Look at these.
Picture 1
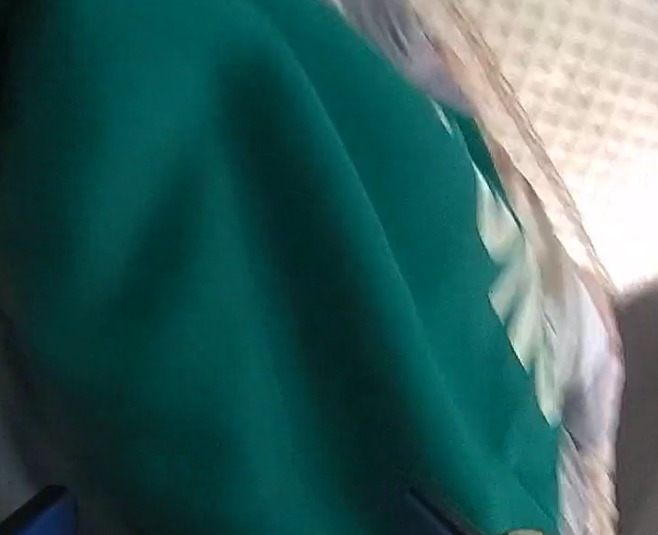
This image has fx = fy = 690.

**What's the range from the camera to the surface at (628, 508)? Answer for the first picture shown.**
Around 59.5 in.

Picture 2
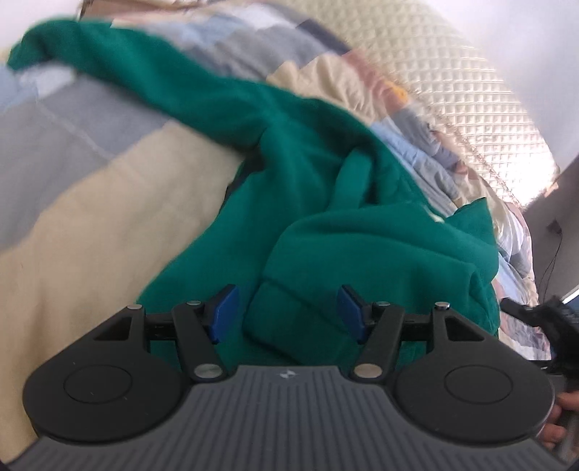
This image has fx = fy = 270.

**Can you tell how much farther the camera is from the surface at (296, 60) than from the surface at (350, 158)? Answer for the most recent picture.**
10.3 in.

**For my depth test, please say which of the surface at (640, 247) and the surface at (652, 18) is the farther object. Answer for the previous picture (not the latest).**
Looks like the surface at (640, 247).

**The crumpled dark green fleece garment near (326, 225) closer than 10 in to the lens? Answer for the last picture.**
Yes

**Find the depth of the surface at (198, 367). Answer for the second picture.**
Looks like 2.4 in.

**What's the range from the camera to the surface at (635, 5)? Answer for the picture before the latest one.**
It's 39.8 in away.

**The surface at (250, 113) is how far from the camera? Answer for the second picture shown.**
Depth: 11.4 in.

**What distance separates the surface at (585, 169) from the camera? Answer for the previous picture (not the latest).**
I'd estimate 47.6 in.

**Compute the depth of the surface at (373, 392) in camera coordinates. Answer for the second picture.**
I'd estimate 2.0 in.

